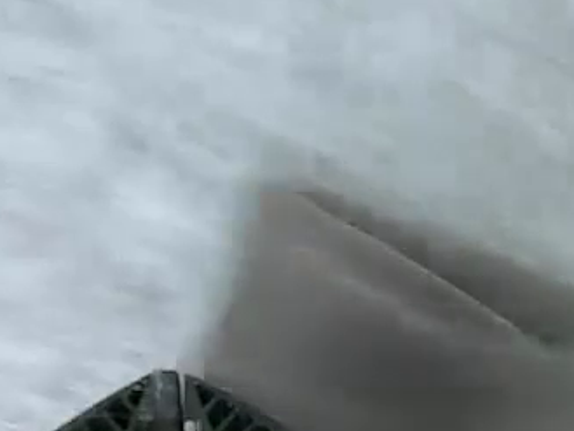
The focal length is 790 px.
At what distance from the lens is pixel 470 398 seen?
0.527 feet

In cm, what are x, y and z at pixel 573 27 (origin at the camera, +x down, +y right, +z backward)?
(-3.2, 4.9, -14.5)

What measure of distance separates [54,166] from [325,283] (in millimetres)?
55

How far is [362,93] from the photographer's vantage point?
5.67 inches

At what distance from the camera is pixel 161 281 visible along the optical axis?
0.15 metres

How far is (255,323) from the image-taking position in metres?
0.15

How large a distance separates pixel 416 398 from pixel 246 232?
0.158 feet

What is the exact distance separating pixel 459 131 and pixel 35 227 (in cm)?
7.9

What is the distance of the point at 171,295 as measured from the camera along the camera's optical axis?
149 mm

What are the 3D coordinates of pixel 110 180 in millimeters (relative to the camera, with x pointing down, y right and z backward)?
(-6, -32, -141)

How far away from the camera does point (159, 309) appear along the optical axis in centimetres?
14.9

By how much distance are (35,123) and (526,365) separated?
0.343 ft

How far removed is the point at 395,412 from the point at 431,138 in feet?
0.18

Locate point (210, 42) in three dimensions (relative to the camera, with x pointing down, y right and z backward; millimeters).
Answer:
(-30, -13, -138)

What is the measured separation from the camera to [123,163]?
0.14 m

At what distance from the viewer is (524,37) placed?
0.473ft

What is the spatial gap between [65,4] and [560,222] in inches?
3.87

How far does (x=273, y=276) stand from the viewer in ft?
0.49
